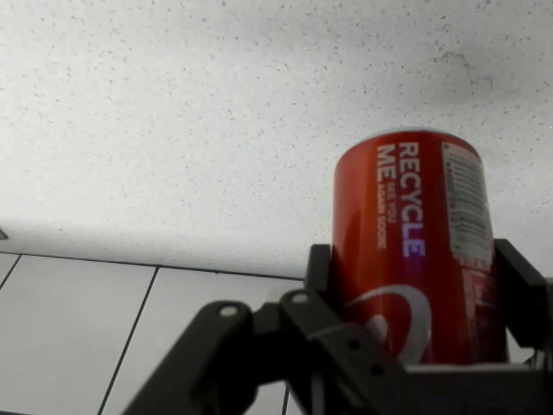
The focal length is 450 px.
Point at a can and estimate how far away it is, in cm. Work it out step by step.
Pixel: (408, 234)
Edge pixels: (332, 257), (492, 242)
Span in pixels = sqrt((492 - 332)**2 + (257 - 242)**2) = 161 px
Physical span ~ 5.2 cm
Depth = focal length * physical span / span in pixels = 450 * 5.2 / 161 = 14.5 cm
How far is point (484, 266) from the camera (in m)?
0.137
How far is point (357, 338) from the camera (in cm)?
9.8
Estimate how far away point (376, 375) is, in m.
0.087
